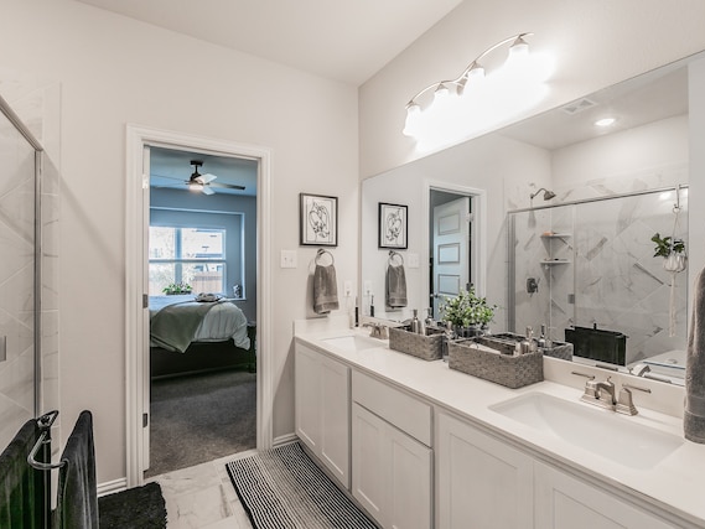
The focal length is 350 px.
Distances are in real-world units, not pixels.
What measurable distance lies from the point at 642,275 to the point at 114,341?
8.05 feet

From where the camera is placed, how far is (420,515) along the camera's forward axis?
4.29ft

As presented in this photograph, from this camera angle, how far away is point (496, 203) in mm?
1738

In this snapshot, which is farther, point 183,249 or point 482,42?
point 183,249

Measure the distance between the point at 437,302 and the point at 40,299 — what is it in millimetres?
2112

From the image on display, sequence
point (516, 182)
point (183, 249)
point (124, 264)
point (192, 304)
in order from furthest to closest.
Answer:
point (183, 249), point (192, 304), point (124, 264), point (516, 182)

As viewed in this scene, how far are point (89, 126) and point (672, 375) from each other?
2764 millimetres

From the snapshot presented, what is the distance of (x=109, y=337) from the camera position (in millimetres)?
1907

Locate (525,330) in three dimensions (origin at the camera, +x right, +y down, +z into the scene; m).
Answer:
(0.78, 0.30, 1.60)

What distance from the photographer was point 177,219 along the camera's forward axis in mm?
5887

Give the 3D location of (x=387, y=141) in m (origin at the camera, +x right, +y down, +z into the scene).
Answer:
(0.24, -0.85, 2.44)

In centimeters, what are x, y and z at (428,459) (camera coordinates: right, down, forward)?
(27, 70, 127)

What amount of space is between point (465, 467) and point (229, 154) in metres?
2.11

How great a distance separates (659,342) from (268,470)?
204 cm

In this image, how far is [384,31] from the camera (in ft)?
6.88

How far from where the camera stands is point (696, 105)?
111 centimetres

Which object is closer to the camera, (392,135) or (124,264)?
(124,264)

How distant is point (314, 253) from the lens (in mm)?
2536

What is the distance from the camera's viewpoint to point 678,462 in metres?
0.88

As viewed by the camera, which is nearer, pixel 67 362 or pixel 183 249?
pixel 67 362

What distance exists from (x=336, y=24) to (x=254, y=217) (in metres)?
4.63

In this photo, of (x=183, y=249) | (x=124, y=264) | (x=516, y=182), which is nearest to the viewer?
(x=516, y=182)

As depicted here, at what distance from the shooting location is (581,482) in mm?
861
